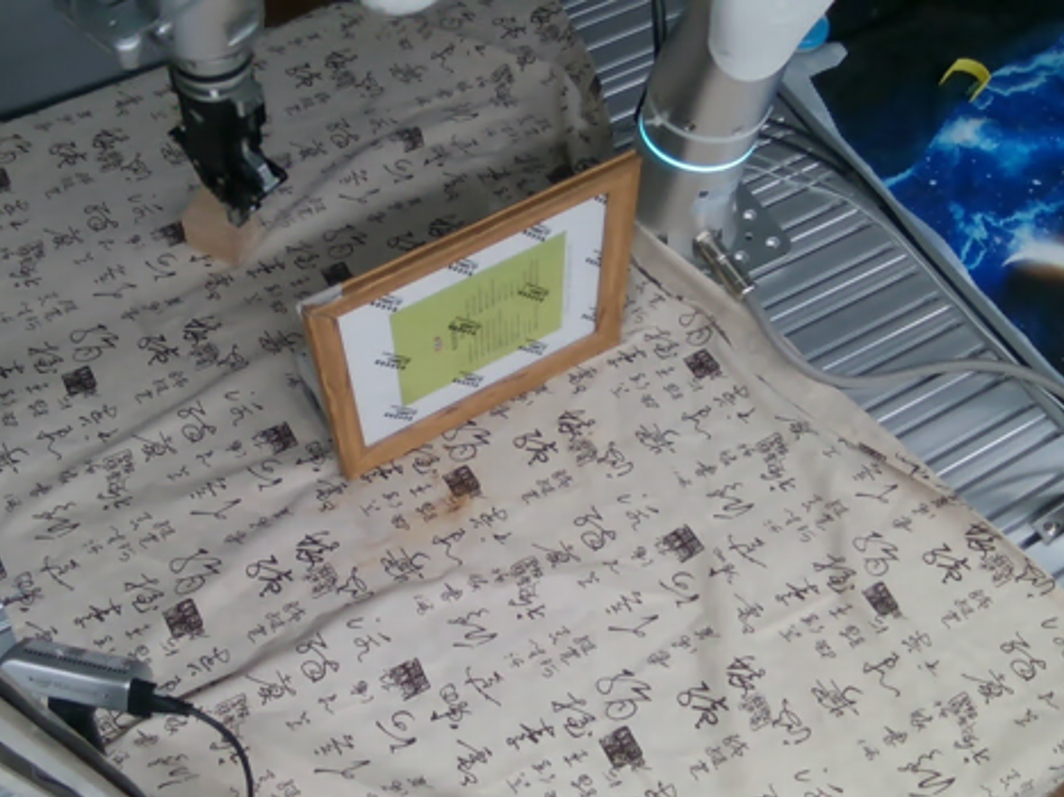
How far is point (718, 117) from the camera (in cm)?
101.7
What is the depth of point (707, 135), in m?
1.040
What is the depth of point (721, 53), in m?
0.948
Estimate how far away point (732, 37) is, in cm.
92.2
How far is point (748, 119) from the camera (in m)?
1.029
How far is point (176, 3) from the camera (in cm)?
77.6
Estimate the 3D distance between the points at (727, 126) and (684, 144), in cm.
4.7
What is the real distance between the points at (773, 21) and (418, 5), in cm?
35.7
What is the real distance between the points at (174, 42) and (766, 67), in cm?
53.2
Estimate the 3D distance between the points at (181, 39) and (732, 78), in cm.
50.0
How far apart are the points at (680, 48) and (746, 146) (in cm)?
14.5
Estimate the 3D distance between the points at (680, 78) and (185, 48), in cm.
47.0
